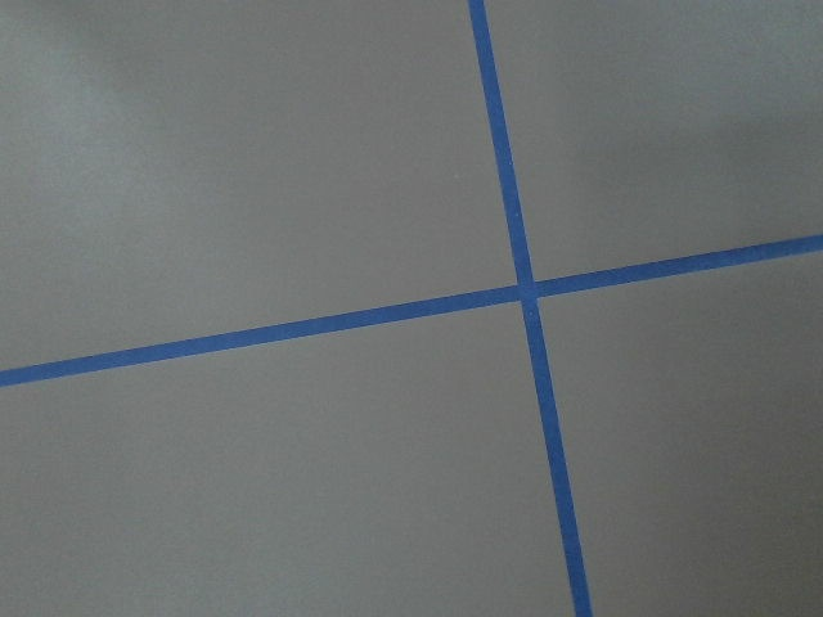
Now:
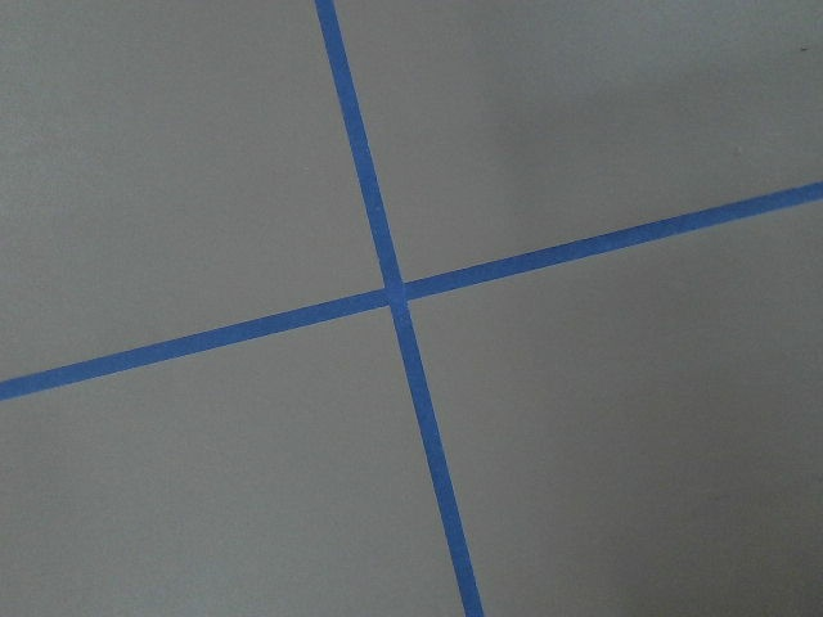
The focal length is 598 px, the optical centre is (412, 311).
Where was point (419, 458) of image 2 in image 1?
[538, 441]
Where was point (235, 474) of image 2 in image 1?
[372, 440]
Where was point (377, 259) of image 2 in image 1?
[512, 259]
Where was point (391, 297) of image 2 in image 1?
[523, 293]
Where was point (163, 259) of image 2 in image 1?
[327, 246]
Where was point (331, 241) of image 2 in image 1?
[472, 240]
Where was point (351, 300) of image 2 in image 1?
[487, 293]
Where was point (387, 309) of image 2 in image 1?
[518, 304]
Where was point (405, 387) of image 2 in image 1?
[530, 375]
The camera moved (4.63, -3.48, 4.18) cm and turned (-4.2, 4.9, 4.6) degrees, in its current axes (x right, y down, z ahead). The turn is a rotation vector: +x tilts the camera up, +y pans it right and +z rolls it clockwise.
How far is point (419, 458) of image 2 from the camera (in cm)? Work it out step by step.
In image 1: (538, 441)
Lens distortion: small
Corrected for the turn = (538, 441) rotated by (4.2, -4.9, -4.6) degrees = (492, 386)
Disparity in x = 492 − 419 = 73 px
Pixels from centre = 492 − 412 = 80 px
Depth = (focal length × move right − pixels from centre × move ahead) ÷ disparity = (598 × 4.63 − 80 × 4.18) ÷ 73 = (2768.74 − 334.4) ÷ 73 = 2434.34 ÷ 73 = 33.3 cm
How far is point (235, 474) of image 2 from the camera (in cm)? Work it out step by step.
In image 1: (372, 440)
Lens distortion: small
Corrected for the turn = (372, 440) rotated by (4.2, -4.9, -4.6) degrees = (330, 401)
Disparity in x = 330 − 235 = 95 px
Pixels from centre = 330 − 412 = -82 px
Depth = (focal length × move right − pixels from centre × move ahead) ÷ disparity = (598 × 4.63 − (-82) × 4.18) ÷ 95 = (2768.74 − (-342.76)) ÷ 95 = 3111.5 ÷ 95 = 32.8 cm
